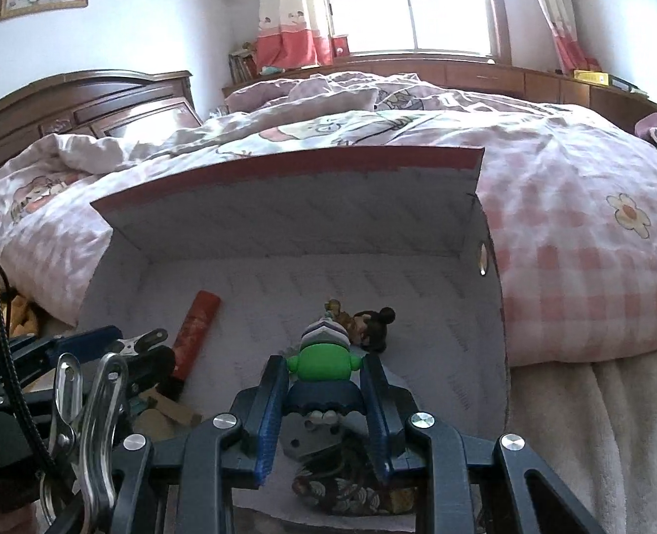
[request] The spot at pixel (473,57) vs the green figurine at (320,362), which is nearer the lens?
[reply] The green figurine at (320,362)
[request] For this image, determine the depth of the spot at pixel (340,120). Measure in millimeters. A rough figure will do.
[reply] 364 millimeters
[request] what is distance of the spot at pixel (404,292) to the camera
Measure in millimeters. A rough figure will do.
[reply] 189 millimeters
